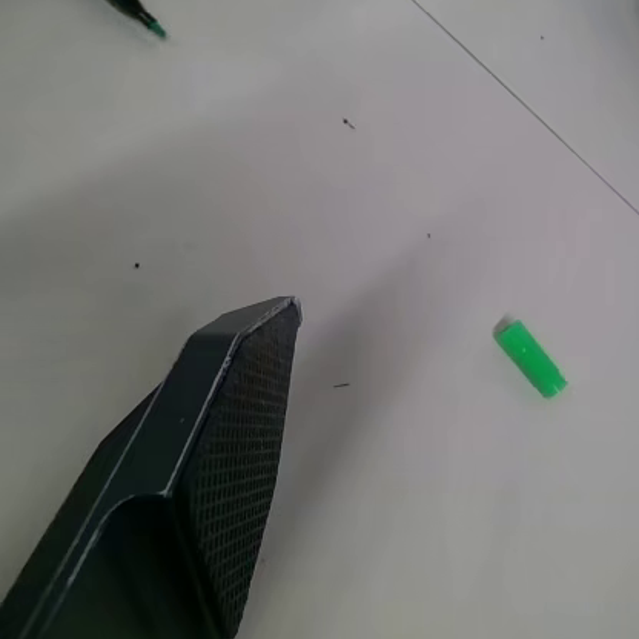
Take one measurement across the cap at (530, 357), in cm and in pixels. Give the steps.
Actual span ≈ 3.4 cm
Edges: (499, 322), (560, 391)
Apparent span = sqrt((560 - 499)^2 + (391 - 322)^2) = 92 px
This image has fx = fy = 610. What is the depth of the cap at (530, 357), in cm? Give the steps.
Distance from the camera = focal length * actual span / apparent span = 610 * 3.4 / 92 = 22.5 cm
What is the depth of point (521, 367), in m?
0.223
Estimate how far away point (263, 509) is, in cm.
8.2
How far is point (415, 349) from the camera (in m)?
0.208
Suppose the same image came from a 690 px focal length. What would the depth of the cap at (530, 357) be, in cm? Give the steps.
Distance from the camera = focal length * actual span / apparent span = 690 * 3.4 / 92 = 25.5 cm
